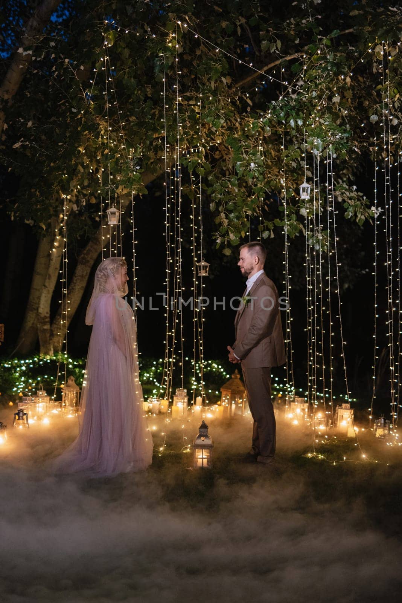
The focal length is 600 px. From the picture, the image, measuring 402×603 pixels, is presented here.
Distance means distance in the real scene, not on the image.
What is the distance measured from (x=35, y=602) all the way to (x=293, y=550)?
53.1 inches

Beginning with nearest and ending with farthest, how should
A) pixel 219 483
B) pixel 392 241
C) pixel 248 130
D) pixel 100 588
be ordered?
pixel 100 588, pixel 219 483, pixel 248 130, pixel 392 241

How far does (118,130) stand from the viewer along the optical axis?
223 inches

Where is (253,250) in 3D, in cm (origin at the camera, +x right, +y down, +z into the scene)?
(42, -41, 486)

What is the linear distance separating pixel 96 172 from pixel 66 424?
10.4 ft

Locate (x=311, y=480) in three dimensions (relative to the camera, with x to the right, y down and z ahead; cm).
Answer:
(80, 130, 438)

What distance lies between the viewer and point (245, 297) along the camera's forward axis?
4.88 metres

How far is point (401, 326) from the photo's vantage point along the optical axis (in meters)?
10.3

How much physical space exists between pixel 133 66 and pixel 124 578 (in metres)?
4.04

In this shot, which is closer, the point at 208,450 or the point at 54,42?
the point at 208,450

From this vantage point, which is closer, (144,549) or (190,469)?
(144,549)

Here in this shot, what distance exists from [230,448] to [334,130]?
9.12ft

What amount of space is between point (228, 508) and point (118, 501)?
713mm

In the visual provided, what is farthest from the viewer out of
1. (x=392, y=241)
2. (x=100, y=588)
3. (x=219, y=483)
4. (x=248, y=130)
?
(x=392, y=241)

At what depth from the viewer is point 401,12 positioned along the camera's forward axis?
4.52 m

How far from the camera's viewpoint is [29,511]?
368 centimetres

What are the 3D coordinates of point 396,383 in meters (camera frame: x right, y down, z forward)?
(2.88, 1.20, 8.83)

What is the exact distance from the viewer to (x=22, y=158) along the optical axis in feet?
19.3

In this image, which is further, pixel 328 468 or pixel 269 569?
pixel 328 468

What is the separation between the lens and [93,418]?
466 centimetres

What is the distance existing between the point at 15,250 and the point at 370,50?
29.4 feet

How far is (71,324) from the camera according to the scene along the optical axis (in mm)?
12711

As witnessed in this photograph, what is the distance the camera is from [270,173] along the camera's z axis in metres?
6.20
